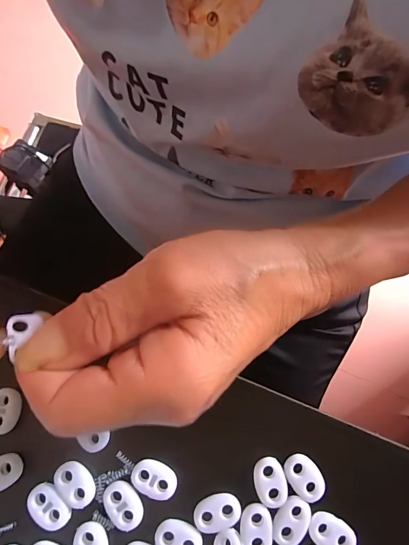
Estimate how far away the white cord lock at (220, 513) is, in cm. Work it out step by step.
Edges: (193, 513), (241, 513)
True span ≈ 2.3 cm
Span in the image = 241 - 193 = 48 px
Focal length ≈ 360 px
Depth = focal length * true span / span in the image = 360 * 2.3 / 48 = 17.2 cm
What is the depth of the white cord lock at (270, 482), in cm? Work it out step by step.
Edges: (262, 458), (278, 508)
True span ≈ 2.6 cm
Span in the image = sqrt((278 - 262)^2 + (508 - 458)^2) = 52 px
Depth = focal length * true span / span in the image = 360 * 2.6 / 52 = 18.0 cm
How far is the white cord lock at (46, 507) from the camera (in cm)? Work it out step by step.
Edges: (33, 488), (62, 527)
True span ≈ 2.3 cm
Span in the image = sqrt((62 - 33)^2 + (527 - 488)^2) = 49 px
Depth = focal length * true span / span in the image = 360 * 2.3 / 49 = 16.9 cm
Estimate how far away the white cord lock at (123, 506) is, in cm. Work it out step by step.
Edges: (110, 484), (135, 527)
True span ≈ 2.4 cm
Span in the image = sqrt((135 - 110)^2 + (527 - 484)^2) = 50 px
Depth = focal length * true span / span in the image = 360 * 2.4 / 50 = 17.3 cm
